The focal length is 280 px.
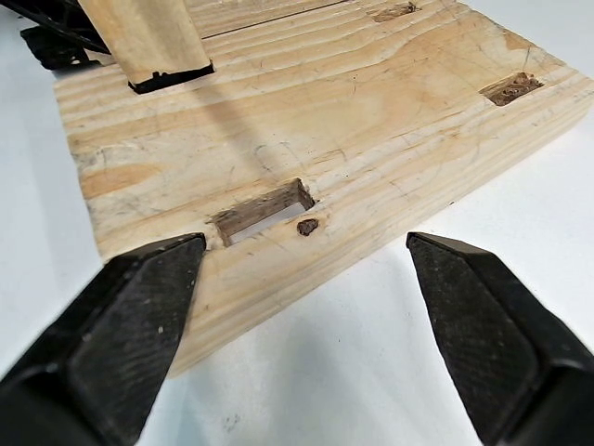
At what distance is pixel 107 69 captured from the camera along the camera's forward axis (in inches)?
6.40

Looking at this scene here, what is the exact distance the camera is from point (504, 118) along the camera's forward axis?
0.470 ft

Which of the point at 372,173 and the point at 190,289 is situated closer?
the point at 190,289

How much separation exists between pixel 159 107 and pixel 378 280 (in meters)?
0.136

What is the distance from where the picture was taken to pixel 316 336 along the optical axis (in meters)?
0.110

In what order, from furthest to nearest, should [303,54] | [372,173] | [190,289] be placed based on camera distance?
[303,54]
[372,173]
[190,289]

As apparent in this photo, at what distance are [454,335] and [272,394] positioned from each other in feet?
0.214

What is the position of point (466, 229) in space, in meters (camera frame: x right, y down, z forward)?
(0.077, -0.001, 0.132)

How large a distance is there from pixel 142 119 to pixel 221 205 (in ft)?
0.224

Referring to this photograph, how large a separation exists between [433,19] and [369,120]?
0.386 ft

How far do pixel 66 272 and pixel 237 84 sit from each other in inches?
4.83

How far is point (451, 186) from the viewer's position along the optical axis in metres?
0.126

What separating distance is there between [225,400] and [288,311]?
0.123ft

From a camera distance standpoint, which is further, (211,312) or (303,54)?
(303,54)

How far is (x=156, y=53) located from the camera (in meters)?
0.145

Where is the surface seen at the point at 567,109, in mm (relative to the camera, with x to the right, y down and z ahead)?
(145, -68, 152)

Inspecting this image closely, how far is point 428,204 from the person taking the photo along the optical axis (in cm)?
12.3

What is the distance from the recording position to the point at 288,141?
5.18 inches

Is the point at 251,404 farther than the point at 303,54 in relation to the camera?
No

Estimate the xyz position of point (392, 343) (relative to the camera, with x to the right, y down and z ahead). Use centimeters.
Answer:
(3.5, 4.3, 11.0)

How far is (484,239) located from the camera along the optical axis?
13.2 centimetres

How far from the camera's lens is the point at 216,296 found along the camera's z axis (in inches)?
3.74

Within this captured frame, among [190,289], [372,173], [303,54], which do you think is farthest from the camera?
[303,54]
